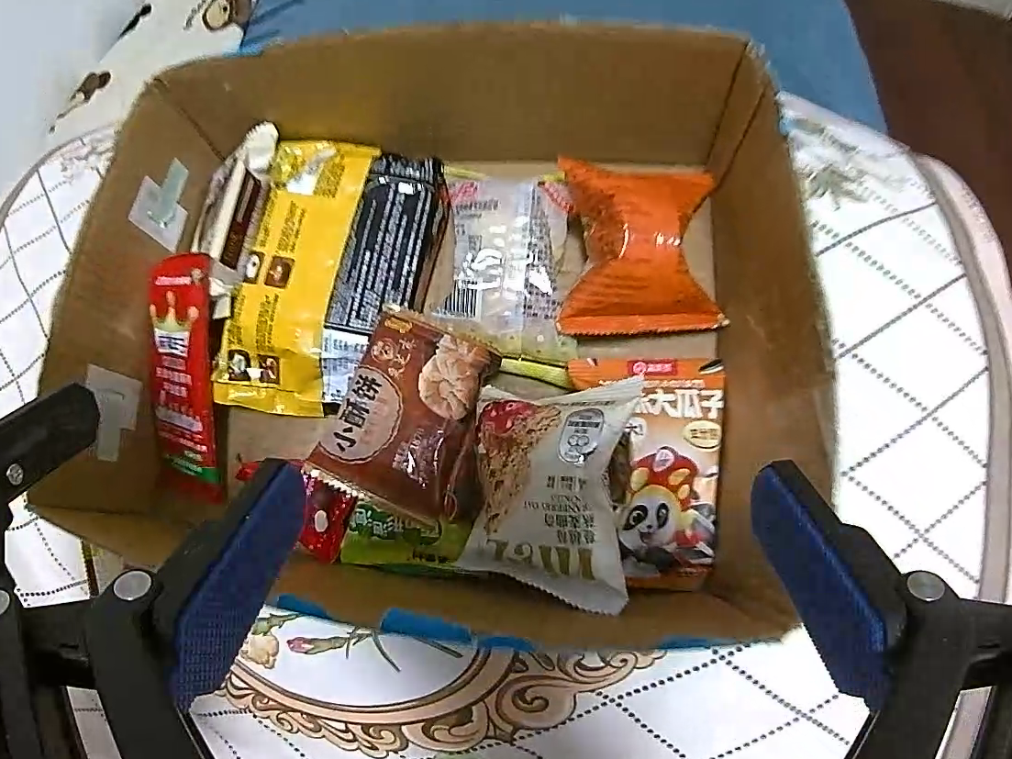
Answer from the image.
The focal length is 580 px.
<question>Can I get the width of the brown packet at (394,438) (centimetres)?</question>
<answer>Somewhere near 6.8 centimetres.</answer>
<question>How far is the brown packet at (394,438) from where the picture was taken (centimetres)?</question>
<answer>Around 26.5 centimetres.</answer>
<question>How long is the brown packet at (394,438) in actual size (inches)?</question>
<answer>3.8 inches end to end.</answer>
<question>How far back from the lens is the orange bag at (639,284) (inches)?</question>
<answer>It's about 11.1 inches away.</answer>
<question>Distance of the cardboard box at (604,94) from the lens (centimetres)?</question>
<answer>Its depth is about 29.9 centimetres.</answer>
